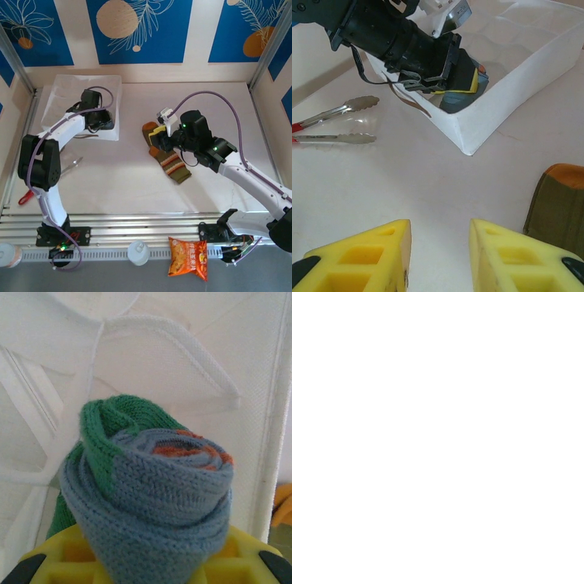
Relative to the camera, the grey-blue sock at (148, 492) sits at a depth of 5.4 cm.
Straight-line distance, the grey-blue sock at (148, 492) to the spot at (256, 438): 7.0 cm.
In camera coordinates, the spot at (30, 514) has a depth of 15.4 cm.
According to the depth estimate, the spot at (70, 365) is 16.7 cm from the camera.
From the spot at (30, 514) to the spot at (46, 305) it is 13.7 cm.
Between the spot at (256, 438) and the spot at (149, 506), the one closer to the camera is the spot at (149, 506).
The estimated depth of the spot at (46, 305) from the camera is 15.6 cm.
